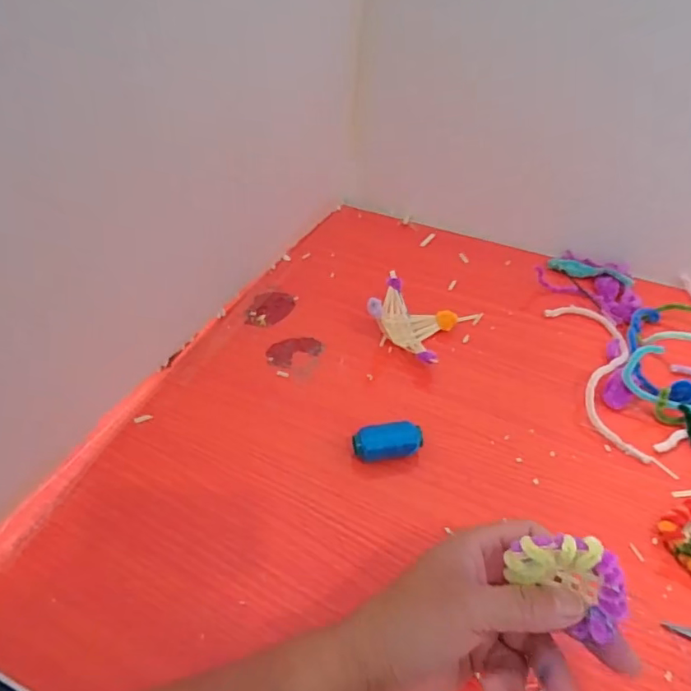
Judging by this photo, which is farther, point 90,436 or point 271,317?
point 271,317

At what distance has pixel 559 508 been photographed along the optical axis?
0.40 meters

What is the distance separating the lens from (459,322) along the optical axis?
547mm

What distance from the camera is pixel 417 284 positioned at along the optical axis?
59.8 centimetres

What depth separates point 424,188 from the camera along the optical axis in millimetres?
673

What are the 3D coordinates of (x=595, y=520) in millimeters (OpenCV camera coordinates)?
(189, 132, 397)

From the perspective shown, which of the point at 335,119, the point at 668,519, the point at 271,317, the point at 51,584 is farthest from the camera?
the point at 335,119

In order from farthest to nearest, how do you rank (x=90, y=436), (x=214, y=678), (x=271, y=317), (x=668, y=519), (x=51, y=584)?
(x=271, y=317)
(x=90, y=436)
(x=668, y=519)
(x=51, y=584)
(x=214, y=678)

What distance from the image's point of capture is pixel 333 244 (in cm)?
64.7

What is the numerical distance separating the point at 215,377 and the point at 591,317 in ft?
1.29

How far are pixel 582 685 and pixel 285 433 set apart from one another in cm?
26.4

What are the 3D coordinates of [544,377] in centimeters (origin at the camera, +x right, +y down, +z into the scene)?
(19.0, 3.1, 50.2)

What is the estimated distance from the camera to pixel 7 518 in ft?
1.22

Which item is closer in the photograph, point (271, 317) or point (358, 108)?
point (271, 317)

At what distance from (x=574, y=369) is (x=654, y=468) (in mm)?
114

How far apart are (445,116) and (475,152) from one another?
0.189ft

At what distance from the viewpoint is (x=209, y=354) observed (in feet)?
1.66

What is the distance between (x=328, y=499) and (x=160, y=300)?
256mm

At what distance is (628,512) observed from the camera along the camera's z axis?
40.1cm

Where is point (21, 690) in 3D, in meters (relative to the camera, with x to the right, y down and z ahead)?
(-0.191, 0.203, 0.311)

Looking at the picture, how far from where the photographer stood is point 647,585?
36.6 cm

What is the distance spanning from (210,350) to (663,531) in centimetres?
40.4

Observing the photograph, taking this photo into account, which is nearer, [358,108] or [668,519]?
[668,519]
